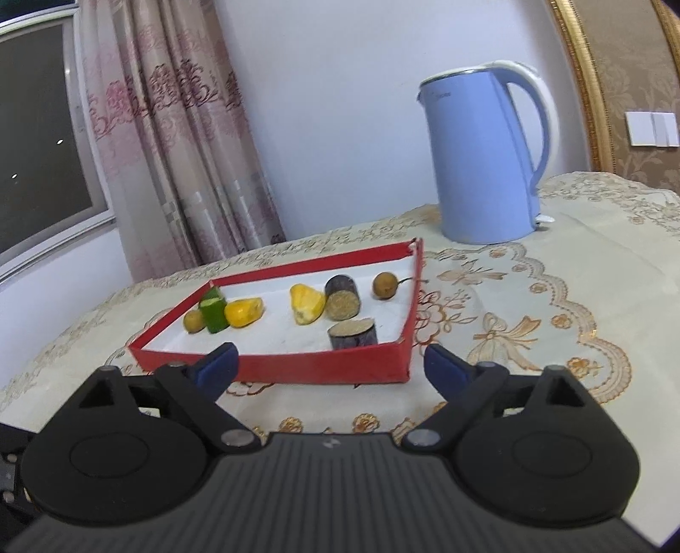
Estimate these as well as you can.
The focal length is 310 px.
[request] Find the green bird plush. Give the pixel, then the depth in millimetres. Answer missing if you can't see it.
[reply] missing
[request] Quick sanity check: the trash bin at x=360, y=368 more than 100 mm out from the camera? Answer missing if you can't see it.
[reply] missing
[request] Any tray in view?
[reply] yes
